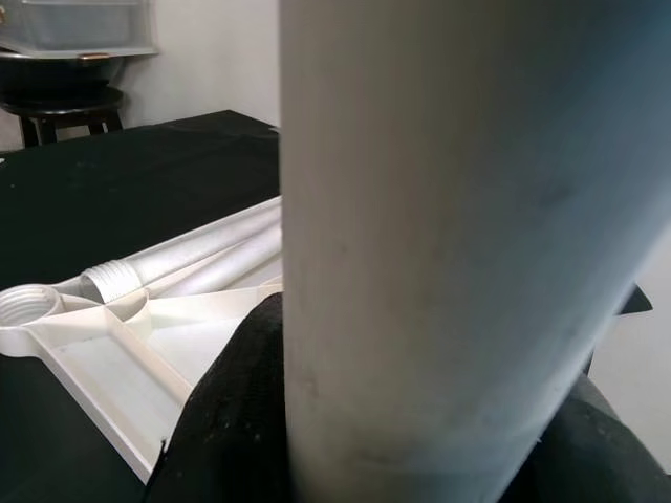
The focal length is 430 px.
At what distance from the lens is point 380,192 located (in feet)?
0.15

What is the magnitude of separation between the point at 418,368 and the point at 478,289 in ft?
0.04

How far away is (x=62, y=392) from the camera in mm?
331

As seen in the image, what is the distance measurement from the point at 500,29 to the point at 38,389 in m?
0.41

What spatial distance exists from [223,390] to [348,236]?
0.107 ft

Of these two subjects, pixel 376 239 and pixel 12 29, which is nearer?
pixel 376 239

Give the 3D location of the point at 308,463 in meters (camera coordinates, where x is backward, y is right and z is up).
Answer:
(-0.062, -0.005, -0.032)

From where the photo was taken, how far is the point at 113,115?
3.298 feet

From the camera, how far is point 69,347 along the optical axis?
0.35 m

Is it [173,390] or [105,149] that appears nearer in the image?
[173,390]

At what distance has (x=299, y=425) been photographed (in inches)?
2.45

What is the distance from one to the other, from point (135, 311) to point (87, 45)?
771 millimetres

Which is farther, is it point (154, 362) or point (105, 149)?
point (105, 149)

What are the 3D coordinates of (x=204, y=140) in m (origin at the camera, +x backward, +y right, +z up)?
(-0.800, -0.260, 0.202)

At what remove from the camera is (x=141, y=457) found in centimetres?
28.2

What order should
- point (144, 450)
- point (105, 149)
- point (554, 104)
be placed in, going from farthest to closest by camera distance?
point (105, 149)
point (144, 450)
point (554, 104)

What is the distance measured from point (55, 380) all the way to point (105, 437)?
0.247ft

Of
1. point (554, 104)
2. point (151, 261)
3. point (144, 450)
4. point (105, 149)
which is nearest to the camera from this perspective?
point (554, 104)

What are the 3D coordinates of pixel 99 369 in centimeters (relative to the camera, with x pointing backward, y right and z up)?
(-33.7, -19.6, -9.9)

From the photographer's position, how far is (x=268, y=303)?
3.39 inches

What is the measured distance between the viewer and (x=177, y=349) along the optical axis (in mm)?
368

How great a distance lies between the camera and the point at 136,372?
34.2 cm

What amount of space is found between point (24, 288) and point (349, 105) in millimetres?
437
